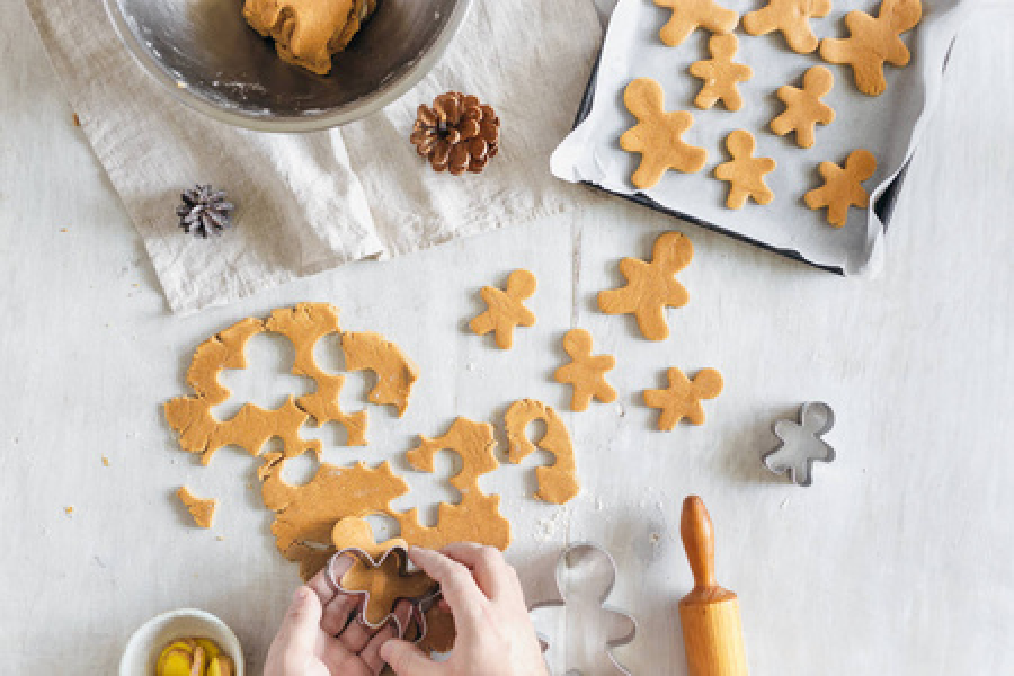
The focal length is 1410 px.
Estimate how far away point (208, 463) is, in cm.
104.9
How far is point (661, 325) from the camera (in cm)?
104.6
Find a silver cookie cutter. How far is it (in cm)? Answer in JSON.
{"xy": [363, 605], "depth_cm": 100.8}
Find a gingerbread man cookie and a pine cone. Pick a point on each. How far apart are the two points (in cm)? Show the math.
Gingerbread man cookie: at (656, 136), depth ≈ 102.3 cm
Pine cone: at (458, 134), depth ≈ 101.5 cm
Difference in the image plane ≈ 14.4 cm
Depth difference = 102.3 - 101.5 = 0.8 cm
Distance = √(difference in the image plane² + depth difference²) = √(14.4² + 0.8²) = 14.4 cm
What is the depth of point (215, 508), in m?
1.049
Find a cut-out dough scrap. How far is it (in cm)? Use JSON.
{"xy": [294, 408], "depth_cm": 104.7}
